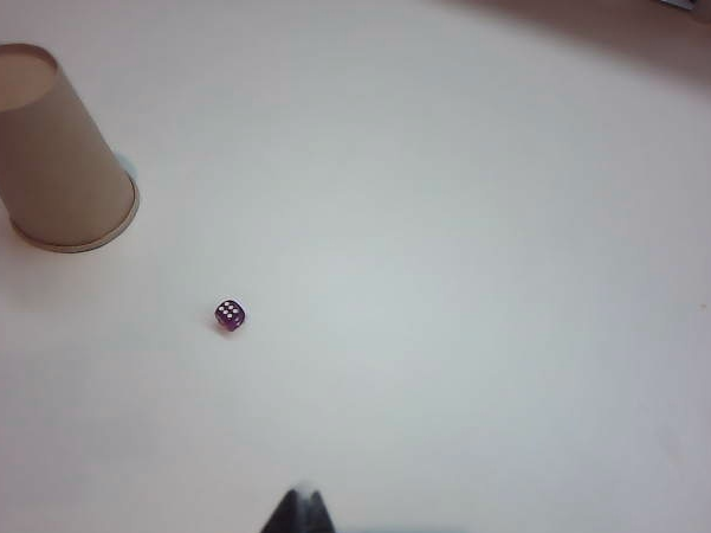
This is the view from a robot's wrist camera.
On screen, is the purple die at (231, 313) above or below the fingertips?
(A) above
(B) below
A
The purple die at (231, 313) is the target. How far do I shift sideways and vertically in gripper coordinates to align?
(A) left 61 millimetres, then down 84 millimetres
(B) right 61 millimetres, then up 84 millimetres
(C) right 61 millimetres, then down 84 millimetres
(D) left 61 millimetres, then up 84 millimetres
A
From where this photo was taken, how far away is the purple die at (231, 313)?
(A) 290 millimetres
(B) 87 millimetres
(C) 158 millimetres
A
